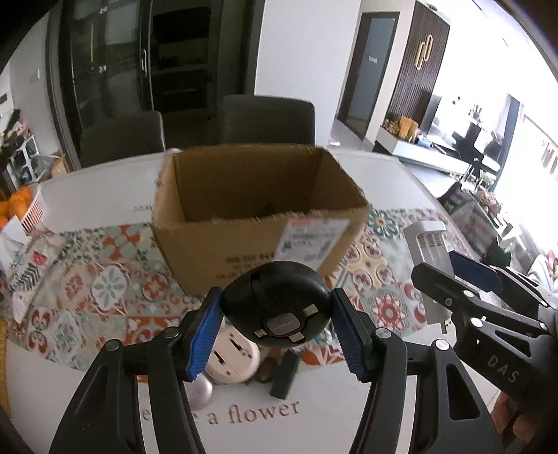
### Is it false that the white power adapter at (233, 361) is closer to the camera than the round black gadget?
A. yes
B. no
A.

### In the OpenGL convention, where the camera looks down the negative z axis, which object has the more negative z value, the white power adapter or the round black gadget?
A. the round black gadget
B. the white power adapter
B.

